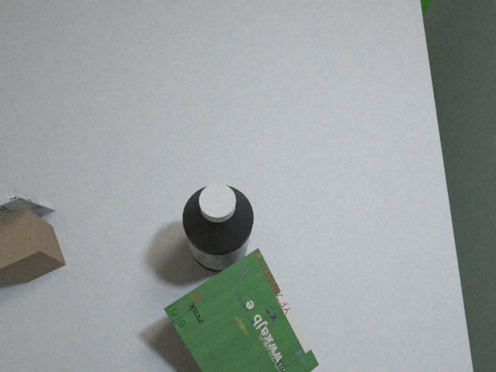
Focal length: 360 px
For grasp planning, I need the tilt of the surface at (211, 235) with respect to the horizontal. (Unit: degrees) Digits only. 54
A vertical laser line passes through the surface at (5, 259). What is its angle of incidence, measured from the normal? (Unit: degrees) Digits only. 0
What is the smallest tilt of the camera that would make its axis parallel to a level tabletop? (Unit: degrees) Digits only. 66
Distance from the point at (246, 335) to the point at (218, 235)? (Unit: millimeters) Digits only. 109
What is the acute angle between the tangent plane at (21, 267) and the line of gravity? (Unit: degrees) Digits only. 0
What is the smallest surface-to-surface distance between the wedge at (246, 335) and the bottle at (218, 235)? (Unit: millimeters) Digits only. 8
